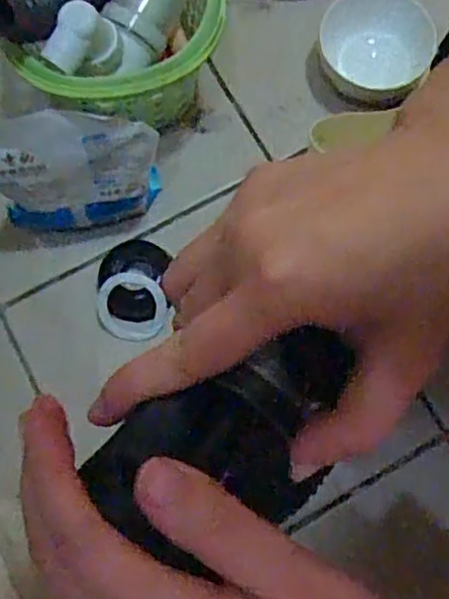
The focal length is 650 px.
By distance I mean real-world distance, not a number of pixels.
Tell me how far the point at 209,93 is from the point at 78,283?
0.235 meters

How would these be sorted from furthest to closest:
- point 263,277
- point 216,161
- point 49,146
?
point 216,161 > point 49,146 > point 263,277

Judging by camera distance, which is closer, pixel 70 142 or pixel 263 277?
pixel 263 277

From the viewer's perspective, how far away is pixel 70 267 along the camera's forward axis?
646mm

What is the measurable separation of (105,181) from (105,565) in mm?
409

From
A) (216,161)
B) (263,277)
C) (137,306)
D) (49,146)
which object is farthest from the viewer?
(216,161)

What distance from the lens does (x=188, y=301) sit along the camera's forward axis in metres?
0.241

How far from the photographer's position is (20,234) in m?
0.646

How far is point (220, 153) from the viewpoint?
0.660 meters

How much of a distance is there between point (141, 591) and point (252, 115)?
55.9cm

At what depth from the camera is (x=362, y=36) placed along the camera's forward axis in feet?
2.145

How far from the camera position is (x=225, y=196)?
2.121ft

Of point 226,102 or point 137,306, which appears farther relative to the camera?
point 226,102

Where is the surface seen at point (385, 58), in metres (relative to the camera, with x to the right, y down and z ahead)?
(0.166, -0.250, 0.665)

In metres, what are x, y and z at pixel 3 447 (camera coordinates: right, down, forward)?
(-0.200, 0.134, 0.598)

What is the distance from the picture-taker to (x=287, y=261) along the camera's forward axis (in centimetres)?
20.8

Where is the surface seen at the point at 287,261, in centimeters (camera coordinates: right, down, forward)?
(2.0, -1.2, 20.8)

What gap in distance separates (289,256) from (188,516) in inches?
3.29

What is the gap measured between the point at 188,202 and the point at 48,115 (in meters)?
0.199

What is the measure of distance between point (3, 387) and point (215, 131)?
324 mm

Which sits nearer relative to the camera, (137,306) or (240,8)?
(137,306)

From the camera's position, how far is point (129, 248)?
1.995 ft

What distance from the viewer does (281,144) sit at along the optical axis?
0.664 metres
